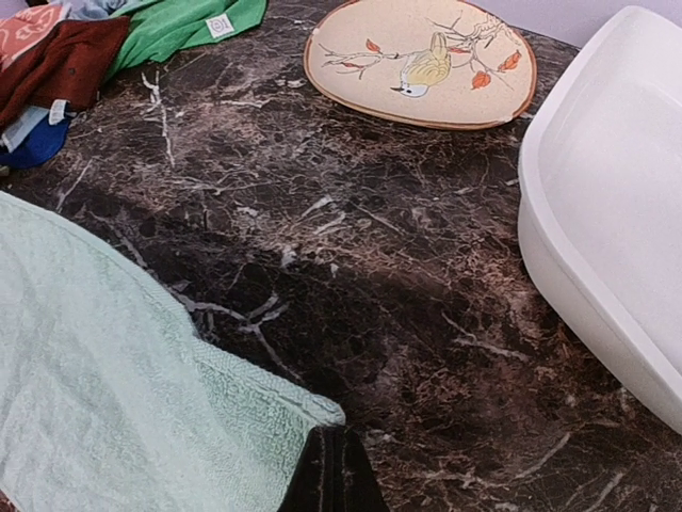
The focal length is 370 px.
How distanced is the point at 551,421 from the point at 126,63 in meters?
0.51

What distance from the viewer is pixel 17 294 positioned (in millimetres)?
239

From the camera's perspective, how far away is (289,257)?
22.9 cm

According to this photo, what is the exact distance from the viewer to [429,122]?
0.23 m

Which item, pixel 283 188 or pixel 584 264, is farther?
pixel 283 188

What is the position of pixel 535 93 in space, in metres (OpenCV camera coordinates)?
(0.181, -0.144, 0.266)

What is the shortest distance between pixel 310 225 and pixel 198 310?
0.299ft

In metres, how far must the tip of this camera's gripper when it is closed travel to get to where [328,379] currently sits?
0.10

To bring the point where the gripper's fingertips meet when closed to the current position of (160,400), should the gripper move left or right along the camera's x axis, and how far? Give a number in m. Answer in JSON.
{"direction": "left", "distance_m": 0.102}

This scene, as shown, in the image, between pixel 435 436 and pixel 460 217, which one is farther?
pixel 460 217

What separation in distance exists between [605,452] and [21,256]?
18.43 inches

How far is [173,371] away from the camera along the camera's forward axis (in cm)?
19.0

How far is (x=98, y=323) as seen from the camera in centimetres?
21.3

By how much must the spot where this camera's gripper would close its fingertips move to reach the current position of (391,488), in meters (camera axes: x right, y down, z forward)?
(0.032, 0.073, 0.076)

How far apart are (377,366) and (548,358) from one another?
104 mm

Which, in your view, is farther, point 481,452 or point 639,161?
point 639,161

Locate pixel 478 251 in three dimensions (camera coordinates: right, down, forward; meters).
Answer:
(0.093, -0.003, 0.217)

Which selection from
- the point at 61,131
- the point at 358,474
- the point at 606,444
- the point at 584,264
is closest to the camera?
the point at 358,474

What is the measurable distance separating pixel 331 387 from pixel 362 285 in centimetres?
6.3

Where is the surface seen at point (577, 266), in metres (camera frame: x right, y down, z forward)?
(0.101, 0.004, 0.127)

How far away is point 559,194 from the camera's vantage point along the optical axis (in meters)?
0.22

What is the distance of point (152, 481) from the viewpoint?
0.18 metres

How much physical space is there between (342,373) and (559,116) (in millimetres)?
189

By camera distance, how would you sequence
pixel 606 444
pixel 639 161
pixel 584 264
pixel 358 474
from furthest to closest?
pixel 639 161 → pixel 606 444 → pixel 584 264 → pixel 358 474

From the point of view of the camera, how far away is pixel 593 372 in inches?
6.99

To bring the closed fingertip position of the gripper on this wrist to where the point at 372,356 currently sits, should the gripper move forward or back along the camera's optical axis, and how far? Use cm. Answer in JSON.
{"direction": "forward", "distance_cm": 10.6}

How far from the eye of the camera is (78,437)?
194 mm
